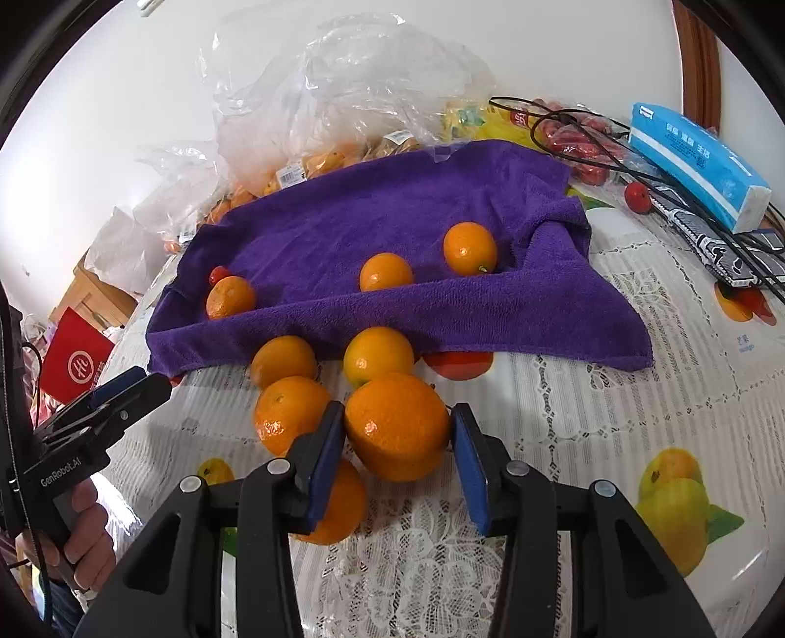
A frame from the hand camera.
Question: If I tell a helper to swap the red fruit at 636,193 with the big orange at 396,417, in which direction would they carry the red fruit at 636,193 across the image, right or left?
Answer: left

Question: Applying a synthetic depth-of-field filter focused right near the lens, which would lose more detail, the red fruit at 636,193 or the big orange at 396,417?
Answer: the red fruit

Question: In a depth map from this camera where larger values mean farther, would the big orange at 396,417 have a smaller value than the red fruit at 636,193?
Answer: yes

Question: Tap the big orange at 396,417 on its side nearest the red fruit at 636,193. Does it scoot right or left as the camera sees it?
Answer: left

